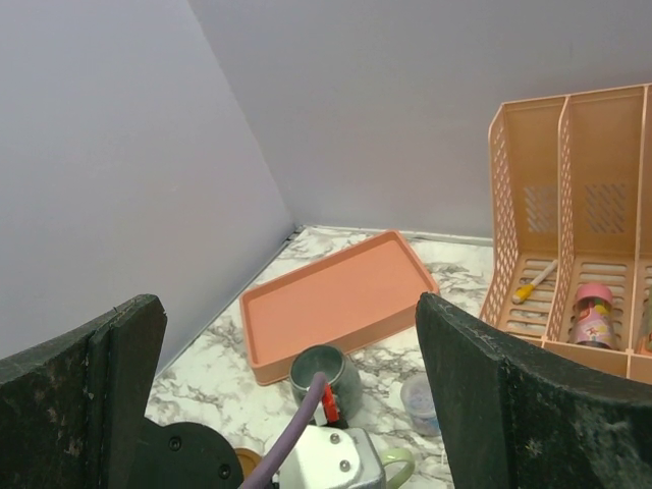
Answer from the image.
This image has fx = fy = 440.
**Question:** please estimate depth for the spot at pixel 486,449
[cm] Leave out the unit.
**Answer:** 9.4

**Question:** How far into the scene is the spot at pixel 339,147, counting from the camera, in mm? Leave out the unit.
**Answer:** 900

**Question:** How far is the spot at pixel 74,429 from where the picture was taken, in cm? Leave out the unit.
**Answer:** 8.9

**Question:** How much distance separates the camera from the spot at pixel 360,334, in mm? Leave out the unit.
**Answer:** 707

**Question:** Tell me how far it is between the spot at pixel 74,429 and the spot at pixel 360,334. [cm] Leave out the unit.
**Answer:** 63.5

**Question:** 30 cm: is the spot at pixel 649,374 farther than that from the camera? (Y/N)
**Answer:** Y.

